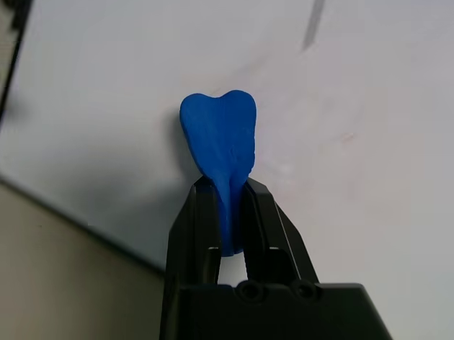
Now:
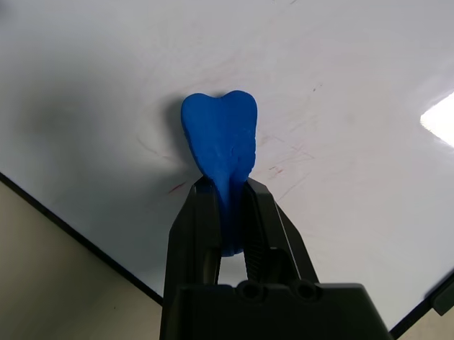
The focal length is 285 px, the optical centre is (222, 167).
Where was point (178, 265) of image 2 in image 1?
on the gripper
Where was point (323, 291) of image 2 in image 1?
on the gripper
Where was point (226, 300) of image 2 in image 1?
on the gripper
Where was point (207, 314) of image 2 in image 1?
on the gripper
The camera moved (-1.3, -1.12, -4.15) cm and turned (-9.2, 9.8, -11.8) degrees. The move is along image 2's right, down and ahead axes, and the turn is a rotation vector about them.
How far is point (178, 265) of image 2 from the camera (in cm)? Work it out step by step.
Same point in image 1: it moves with the camera, so can't triangulate
Depth ≈ 8.0 cm
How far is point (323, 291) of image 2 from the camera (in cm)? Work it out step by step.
Same point in image 1: it moves with the camera, so can't triangulate
Depth ≈ 6.5 cm
